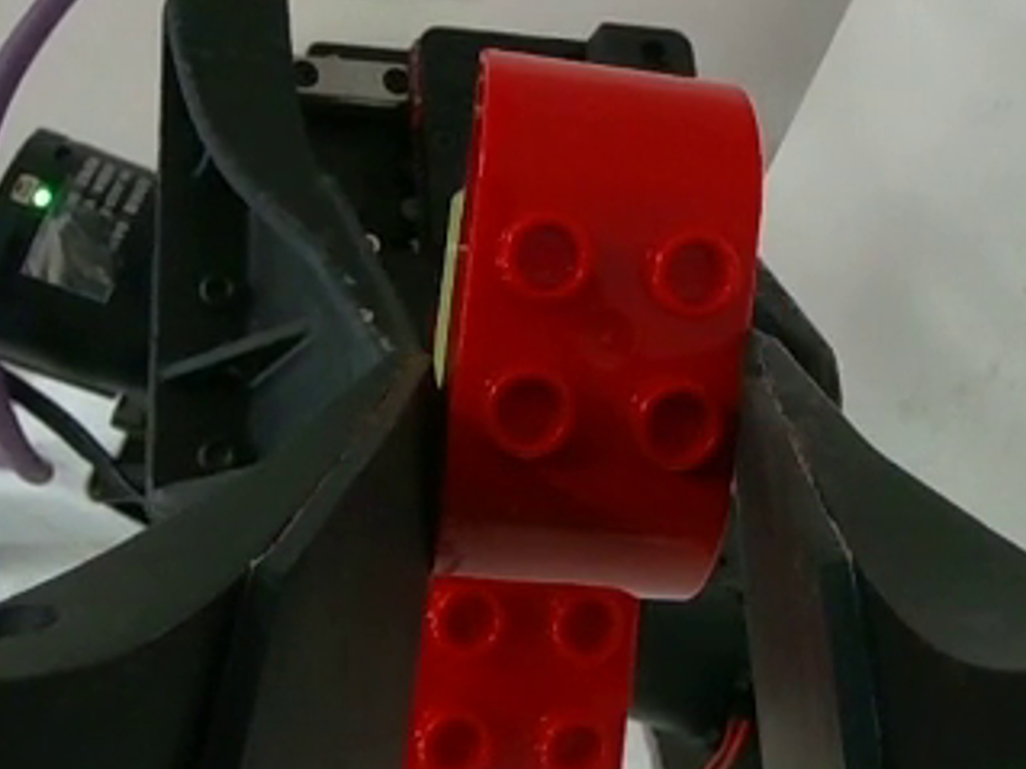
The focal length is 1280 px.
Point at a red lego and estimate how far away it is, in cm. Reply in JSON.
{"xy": [603, 304], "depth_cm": 13.6}
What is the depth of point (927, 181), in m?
0.551
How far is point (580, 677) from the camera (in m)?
0.157
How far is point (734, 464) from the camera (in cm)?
13.0
